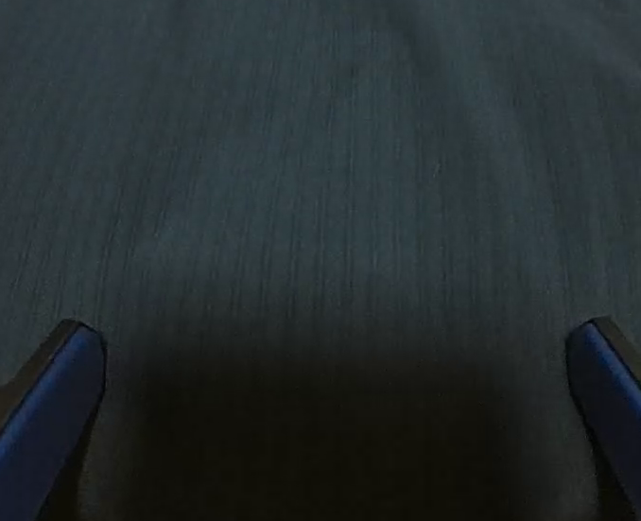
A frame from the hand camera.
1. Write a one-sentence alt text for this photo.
A dimly lit close view of dark, finely striped fabric between the blue-and-black tips of a gripper.
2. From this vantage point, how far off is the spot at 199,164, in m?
0.132 m
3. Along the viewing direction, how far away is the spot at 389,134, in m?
0.137 m
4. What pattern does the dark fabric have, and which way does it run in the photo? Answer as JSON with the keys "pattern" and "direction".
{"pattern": "fine stripes", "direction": "roughly vertical"}
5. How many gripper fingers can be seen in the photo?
Two gripper fingers can be seen.
